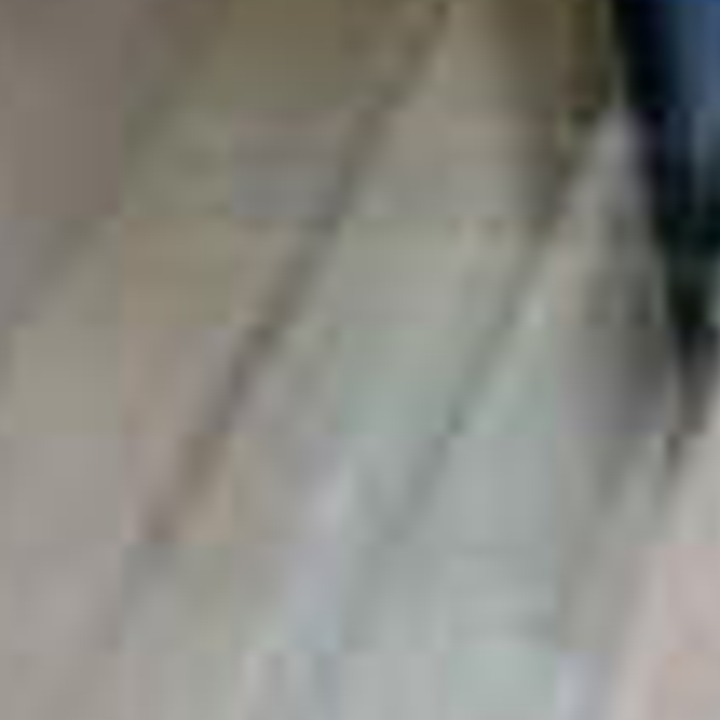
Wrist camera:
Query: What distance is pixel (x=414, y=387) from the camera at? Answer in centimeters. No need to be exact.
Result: Close to 21 cm.
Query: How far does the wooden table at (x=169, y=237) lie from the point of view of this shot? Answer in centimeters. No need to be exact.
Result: It's about 17 cm away.
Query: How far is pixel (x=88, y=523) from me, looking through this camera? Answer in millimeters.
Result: Looks like 164 mm.
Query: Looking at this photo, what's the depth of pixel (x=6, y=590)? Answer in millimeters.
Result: It's 156 mm away.
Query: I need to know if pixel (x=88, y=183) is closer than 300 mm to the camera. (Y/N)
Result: Y.
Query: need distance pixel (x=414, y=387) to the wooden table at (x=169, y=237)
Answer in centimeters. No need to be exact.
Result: Somewhere around 5 cm.
